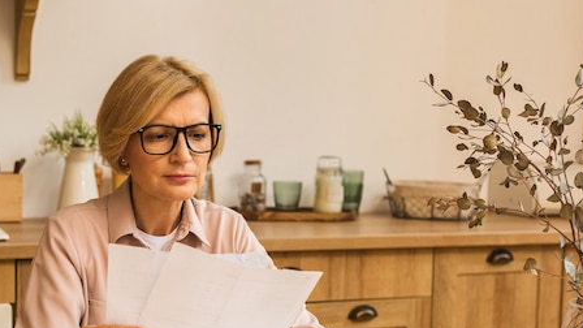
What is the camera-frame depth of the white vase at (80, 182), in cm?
306.4
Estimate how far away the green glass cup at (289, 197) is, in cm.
334.2
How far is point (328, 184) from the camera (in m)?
3.346
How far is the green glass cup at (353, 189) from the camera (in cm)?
341.0
